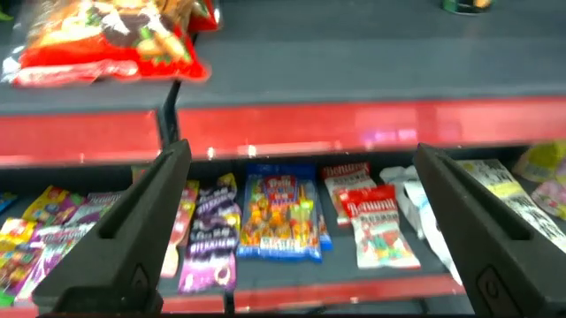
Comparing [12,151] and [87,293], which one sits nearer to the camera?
[87,293]

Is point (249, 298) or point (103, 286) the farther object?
point (249, 298)

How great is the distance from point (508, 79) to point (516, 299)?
260 millimetres

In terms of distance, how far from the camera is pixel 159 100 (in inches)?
9.35

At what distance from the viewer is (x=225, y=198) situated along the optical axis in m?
0.616

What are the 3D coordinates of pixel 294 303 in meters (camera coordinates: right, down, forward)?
(0.017, 0.244, 0.508)

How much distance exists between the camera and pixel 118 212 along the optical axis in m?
0.087

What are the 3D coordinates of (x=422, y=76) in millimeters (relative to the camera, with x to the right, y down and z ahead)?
(126, -80, 266)

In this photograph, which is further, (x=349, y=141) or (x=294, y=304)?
(x=294, y=304)

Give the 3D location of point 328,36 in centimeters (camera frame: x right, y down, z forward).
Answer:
(5.1, -14.6, 33.5)

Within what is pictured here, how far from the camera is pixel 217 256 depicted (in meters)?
0.527

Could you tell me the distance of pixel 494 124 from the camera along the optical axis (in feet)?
0.822

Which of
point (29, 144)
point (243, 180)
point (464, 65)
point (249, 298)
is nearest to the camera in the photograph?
point (29, 144)

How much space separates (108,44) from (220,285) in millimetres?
403

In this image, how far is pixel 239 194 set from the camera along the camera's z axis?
0.624 metres

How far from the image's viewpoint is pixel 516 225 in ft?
0.274

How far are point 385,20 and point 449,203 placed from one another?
0.346 meters

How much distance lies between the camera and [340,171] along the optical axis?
2.171 ft

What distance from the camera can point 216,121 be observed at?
0.770 feet

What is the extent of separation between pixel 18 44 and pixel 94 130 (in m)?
0.142

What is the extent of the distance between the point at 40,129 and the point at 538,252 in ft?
1.023

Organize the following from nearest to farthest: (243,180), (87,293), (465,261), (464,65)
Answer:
(87,293)
(465,261)
(464,65)
(243,180)

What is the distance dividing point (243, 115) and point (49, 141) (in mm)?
161
